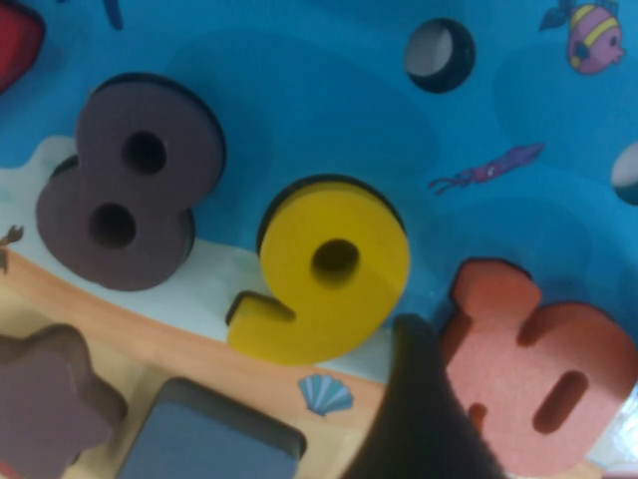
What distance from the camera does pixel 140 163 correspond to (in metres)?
0.11

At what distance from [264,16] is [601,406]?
0.315ft

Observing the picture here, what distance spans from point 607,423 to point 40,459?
11.3 centimetres

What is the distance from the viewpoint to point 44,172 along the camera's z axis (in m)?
0.11

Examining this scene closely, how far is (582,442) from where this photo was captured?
0.393ft

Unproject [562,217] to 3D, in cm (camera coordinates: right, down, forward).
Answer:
(4.7, -0.5, 11.4)

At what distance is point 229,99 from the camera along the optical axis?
0.11 m

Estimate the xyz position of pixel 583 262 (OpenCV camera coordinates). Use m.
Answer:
(0.052, 0.003, 0.116)

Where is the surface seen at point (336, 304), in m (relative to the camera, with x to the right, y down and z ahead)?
(0.005, 0.011, 0.112)

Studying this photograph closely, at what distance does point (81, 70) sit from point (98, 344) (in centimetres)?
5.4

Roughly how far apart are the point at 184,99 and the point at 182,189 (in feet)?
0.05

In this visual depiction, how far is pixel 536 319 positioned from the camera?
11.6 centimetres

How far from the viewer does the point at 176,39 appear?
0.10 m

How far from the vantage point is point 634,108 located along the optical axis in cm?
10.8

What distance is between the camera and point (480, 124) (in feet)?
0.36

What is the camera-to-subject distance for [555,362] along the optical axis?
4.51 inches

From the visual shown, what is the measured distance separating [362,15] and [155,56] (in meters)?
0.04

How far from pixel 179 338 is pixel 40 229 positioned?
0.03 m
